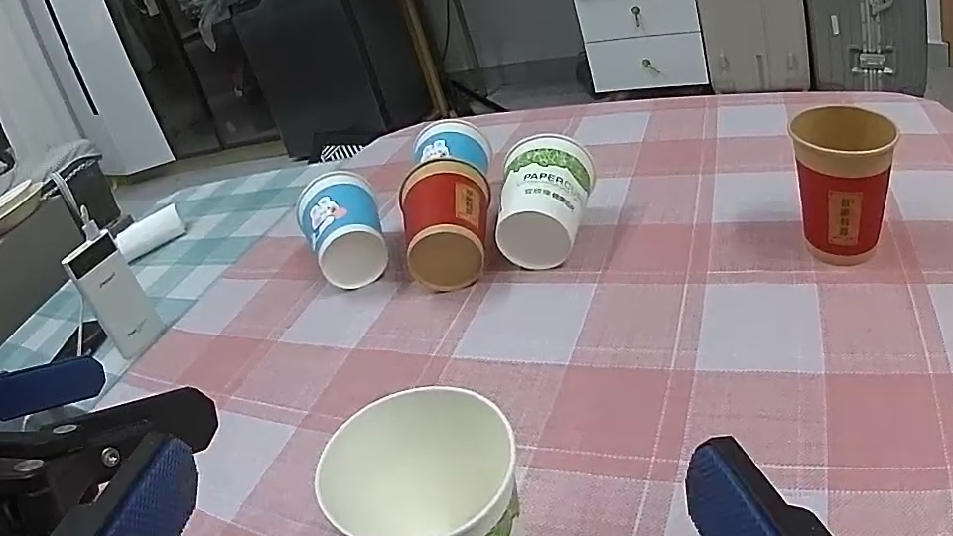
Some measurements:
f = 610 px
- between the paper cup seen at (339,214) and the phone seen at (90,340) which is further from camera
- the phone
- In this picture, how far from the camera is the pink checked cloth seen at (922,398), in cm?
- 23.5 centimeters
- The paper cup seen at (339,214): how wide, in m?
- 0.061 meters
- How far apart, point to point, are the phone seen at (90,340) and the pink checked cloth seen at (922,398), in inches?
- 36.1 inches
